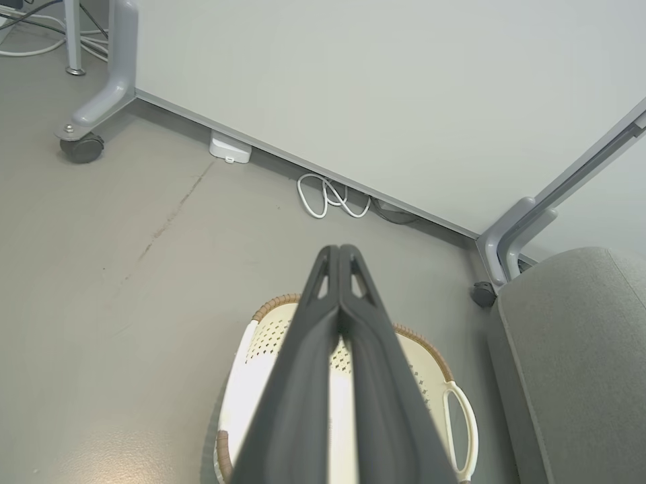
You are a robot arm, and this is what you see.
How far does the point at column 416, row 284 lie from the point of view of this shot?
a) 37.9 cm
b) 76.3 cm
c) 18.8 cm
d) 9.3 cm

b

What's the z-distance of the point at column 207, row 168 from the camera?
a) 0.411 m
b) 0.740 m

b

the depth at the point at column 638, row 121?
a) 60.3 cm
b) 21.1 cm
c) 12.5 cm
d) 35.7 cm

a

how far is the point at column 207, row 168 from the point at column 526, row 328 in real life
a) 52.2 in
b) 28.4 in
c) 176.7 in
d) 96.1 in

b

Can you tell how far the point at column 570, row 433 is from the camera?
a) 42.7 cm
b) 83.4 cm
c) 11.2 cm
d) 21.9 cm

a

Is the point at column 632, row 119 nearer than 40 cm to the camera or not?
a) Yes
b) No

b

